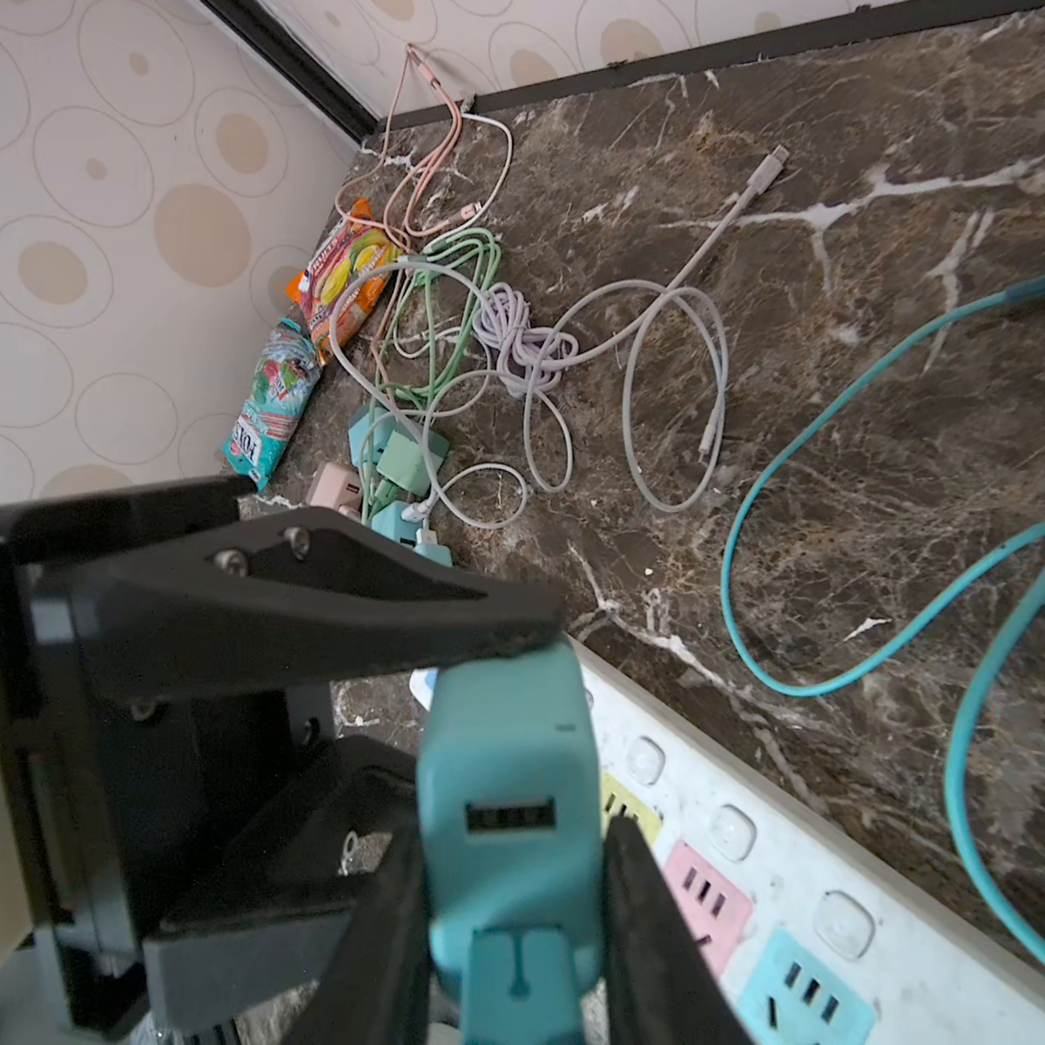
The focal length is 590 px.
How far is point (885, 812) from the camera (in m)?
0.22
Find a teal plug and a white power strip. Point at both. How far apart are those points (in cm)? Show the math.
Teal plug: at (510, 764), depth ≈ 7.9 cm
White power strip: at (841, 920), depth ≈ 19.3 cm
Offset across the image ≈ 14.2 cm
Depth offset = 19.3 - 7.9 = 11.4 cm
Straight-line distance = √(offset across the image² + depth offset²) = √(14.2² + 11.4²) = 18.2 cm
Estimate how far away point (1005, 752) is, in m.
0.20
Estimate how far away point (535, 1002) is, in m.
0.06
